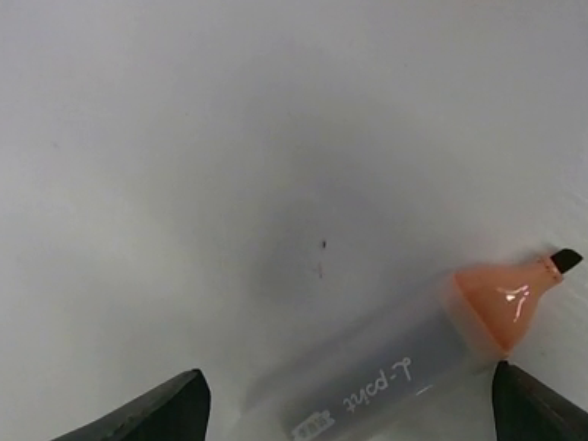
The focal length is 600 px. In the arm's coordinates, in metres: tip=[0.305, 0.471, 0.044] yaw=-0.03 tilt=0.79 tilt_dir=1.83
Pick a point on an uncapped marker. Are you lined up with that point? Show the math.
Uncapped marker: at (389, 371)
Where the gripper would land if lowered vertically: (359, 372)
Gap right in the picture ~ 0.008 m
Gap up in the picture ~ 0.001 m
Picture right, in the arm's axes = (cos(yaw), sin(yaw)) = (cos(-0.03), sin(-0.03)) = (1.000, -0.030)
Picture up, in the arm's axes = (-sin(yaw), cos(yaw)) = (0.030, 1.000)
Move = gap right * picture right + gap up * picture up = 0.008 * (1.000, -0.030) + 0.001 * (0.030, 1.000) = (0.008, 0.001) m
New position = tip + move = (0.305, 0.471) + (0.008, 0.001) = (0.313, 0.472) m
Distance to move = sqrt(0.008**2 + 0.001**2) = 0.008 m
Lined up (within 0.02 m)? 0.008 < 0.02, so yes
